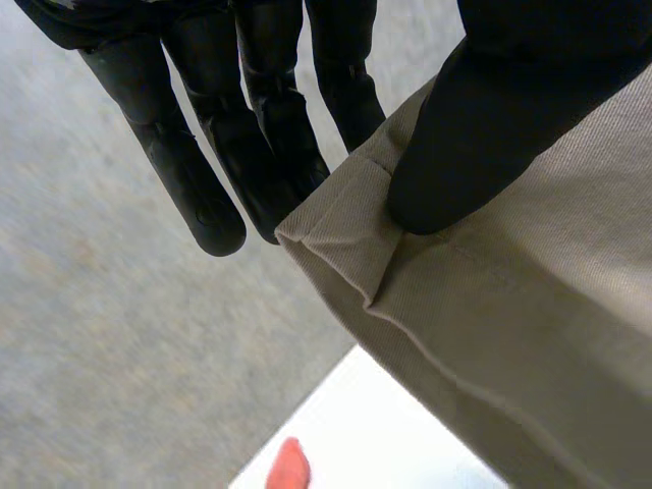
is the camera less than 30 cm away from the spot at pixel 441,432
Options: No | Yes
No
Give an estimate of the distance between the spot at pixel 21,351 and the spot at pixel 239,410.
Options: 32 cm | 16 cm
32 cm
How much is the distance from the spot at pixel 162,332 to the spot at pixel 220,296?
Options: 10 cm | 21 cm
10 cm
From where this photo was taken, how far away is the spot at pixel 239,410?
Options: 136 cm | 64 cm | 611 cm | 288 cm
64 cm
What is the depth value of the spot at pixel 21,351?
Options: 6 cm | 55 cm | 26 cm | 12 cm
55 cm
